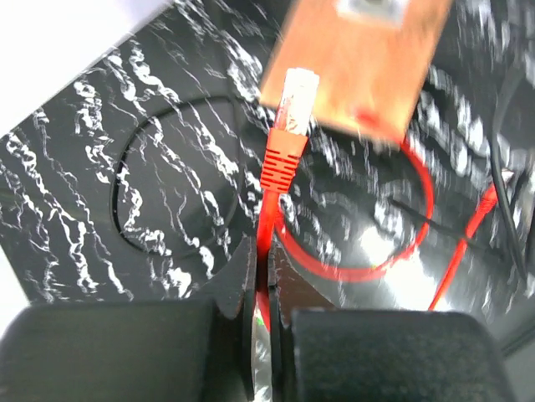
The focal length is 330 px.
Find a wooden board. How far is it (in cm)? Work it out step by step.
Pixel: (370, 63)
Opposite edges: (282, 27), (425, 75)
Span in the image = sqrt((425 - 282)^2 + (75 - 27)^2) = 151 px
Actual span ≈ 23.5 cm
Depth = focal length * actual span / span in the image = 330 * 23.5 / 151 = 51.4 cm
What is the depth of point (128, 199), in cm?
52.8
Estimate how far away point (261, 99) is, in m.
0.507
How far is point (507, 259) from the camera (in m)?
0.427
